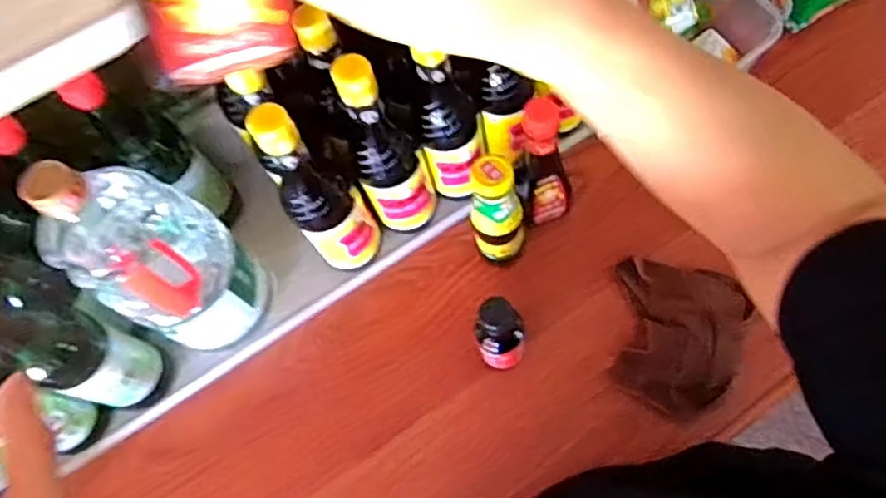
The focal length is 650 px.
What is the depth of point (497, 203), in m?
0.625
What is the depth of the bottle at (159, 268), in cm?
54.7
